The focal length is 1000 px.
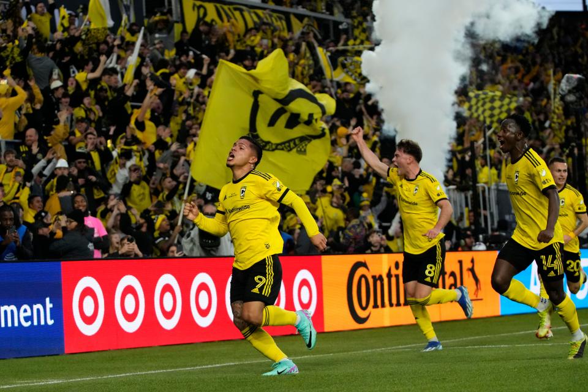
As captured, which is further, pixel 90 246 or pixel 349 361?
pixel 90 246

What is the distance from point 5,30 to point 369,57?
404 inches

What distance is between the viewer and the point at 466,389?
7707 millimetres

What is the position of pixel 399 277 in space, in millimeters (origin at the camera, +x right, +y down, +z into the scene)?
(1938, 1508, 18516)

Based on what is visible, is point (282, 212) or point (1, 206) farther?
point (282, 212)

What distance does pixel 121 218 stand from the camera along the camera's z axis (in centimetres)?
1611

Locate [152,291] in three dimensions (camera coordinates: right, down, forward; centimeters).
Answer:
(-203, 138, 1441)

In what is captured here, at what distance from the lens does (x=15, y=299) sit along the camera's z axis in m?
12.8

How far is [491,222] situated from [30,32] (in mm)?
12173

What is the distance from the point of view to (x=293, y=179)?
1838cm

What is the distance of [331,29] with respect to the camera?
29531 millimetres

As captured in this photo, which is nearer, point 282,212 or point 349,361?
point 349,361

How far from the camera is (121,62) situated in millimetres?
19781

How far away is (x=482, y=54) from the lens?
31.5 metres

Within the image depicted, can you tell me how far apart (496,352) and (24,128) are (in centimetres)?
934

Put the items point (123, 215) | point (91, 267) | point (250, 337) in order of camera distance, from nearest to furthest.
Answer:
1. point (250, 337)
2. point (91, 267)
3. point (123, 215)

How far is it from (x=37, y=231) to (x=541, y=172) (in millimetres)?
7891

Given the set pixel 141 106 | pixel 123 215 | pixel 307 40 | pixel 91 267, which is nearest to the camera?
pixel 91 267

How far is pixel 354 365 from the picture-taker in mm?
10320

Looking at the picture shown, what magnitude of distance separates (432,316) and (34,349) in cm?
846

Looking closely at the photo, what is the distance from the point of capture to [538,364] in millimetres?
9617

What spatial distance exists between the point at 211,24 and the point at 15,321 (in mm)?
12771

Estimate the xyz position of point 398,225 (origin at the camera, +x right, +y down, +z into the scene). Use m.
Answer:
(2.23, 0.62, 21.41)
